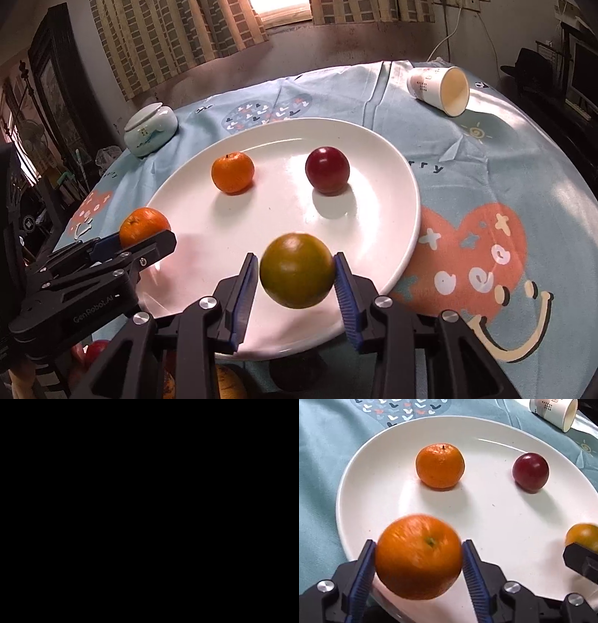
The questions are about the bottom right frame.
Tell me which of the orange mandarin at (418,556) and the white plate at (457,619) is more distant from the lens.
the white plate
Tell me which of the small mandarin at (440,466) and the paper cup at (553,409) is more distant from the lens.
the paper cup
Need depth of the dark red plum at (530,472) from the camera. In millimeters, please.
about 203 millimeters
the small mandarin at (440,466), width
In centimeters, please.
about 4.4 centimeters
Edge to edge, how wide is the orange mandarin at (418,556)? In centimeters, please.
about 4.2 centimeters
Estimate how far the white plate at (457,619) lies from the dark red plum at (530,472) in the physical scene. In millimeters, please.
about 154 millimeters
